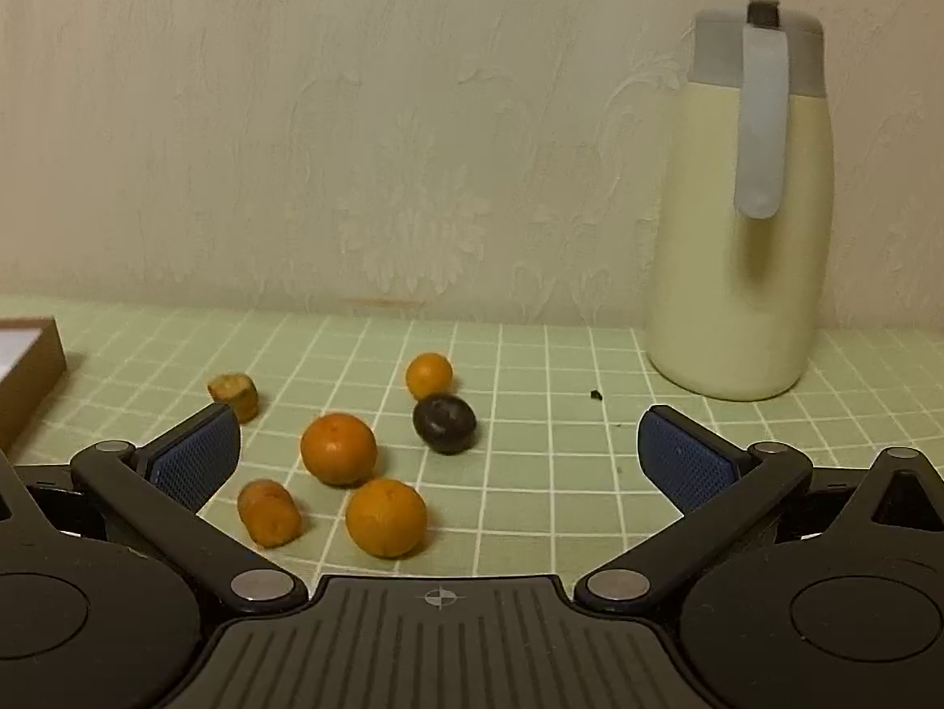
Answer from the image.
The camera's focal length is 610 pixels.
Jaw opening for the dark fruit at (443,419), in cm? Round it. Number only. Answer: 4
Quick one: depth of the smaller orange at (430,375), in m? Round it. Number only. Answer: 0.41
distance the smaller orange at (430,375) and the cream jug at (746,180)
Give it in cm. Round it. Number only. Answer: 24
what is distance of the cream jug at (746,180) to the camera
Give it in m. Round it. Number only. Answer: 0.31
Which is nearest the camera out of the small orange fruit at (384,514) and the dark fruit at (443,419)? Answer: small orange fruit
